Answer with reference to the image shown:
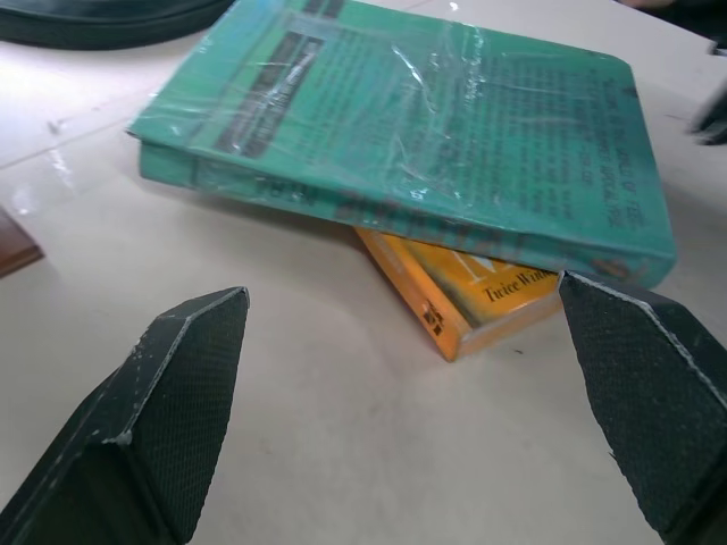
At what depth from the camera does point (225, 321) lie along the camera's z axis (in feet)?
0.286

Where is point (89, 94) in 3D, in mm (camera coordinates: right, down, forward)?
(-156, -102, 251)

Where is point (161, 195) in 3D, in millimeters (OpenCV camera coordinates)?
(-93, -36, 204)

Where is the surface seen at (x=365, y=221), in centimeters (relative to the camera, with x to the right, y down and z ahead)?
(0.1, -2.2, 18.7)

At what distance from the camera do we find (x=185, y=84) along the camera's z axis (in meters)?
0.199

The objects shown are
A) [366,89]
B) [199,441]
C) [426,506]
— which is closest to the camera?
[199,441]

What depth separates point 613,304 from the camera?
80 mm

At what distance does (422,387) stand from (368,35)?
190 millimetres

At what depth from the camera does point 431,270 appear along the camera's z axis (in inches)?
7.15

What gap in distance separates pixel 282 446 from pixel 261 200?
0.100m

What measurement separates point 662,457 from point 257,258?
0.153m

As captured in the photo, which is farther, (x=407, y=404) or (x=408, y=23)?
(x=408, y=23)

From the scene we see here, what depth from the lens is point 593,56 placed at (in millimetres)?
253

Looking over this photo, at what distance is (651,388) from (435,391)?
0.106m

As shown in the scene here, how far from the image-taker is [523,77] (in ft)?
0.774

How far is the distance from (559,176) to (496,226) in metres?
0.044

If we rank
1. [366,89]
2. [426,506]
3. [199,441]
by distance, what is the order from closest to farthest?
[199,441], [426,506], [366,89]

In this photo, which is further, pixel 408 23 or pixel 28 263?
pixel 408 23

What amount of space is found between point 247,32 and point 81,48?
0.448 feet

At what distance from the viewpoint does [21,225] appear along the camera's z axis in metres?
0.180

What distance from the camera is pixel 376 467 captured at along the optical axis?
148mm

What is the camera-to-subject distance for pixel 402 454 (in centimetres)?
15.3

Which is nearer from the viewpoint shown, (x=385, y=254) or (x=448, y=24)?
(x=385, y=254)
